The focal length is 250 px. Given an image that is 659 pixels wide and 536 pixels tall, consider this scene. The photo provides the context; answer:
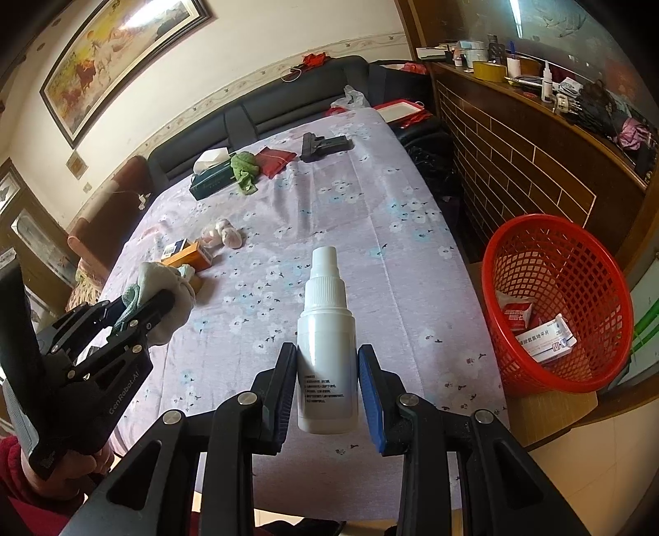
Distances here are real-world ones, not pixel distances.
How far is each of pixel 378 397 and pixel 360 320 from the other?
0.189 metres

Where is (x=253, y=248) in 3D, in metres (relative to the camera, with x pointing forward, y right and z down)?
(0.398, -0.117, -0.058)

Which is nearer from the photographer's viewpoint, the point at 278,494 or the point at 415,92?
the point at 278,494

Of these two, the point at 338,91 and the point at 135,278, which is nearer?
the point at 135,278

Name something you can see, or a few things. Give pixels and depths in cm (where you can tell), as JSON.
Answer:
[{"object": "red mesh basket", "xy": [577, 264]}, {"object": "white spray bottle", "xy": [328, 351], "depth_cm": 10.7}]

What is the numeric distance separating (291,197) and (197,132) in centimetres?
154.1

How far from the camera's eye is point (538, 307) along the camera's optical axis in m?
0.284

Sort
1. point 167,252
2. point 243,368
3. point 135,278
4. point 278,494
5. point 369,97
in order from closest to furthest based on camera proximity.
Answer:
point 278,494, point 243,368, point 167,252, point 135,278, point 369,97

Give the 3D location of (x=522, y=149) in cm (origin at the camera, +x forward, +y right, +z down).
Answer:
(42.9, 50.9, -34.6)

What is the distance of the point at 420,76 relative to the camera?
2.882 ft

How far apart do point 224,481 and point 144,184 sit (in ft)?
7.537

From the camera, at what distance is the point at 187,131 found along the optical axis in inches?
54.98

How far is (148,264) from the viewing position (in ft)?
0.543

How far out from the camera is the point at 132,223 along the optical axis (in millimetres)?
1500

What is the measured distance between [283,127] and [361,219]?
4.387 ft

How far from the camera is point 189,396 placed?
0.276 meters

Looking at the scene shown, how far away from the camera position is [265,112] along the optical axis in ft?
4.186

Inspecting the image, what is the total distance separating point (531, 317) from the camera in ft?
0.927
